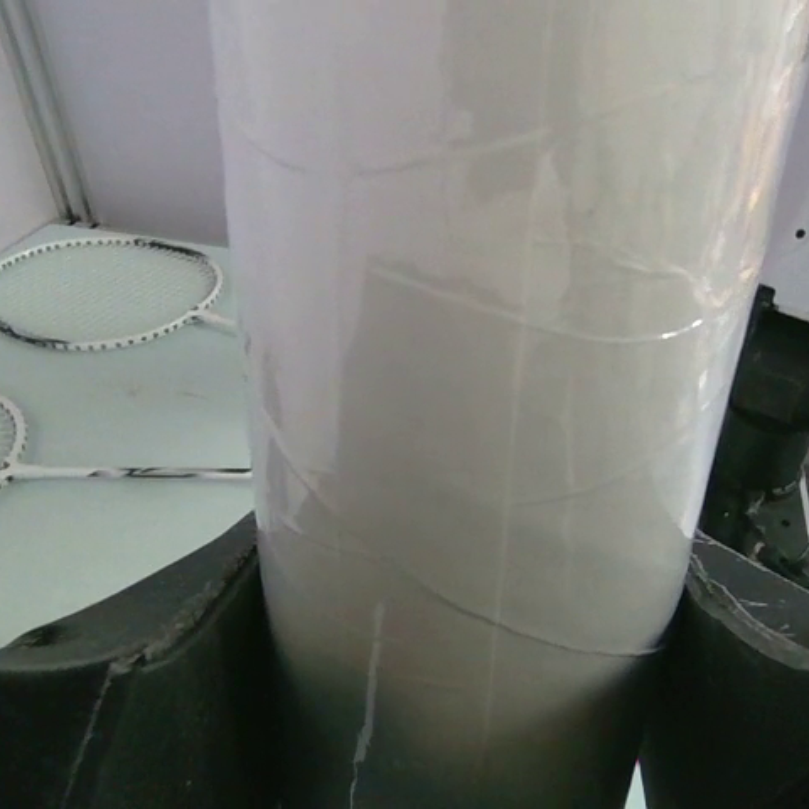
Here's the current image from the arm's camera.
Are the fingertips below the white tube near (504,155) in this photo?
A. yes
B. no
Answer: A
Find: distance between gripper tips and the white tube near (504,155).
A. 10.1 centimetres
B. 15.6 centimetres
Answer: A
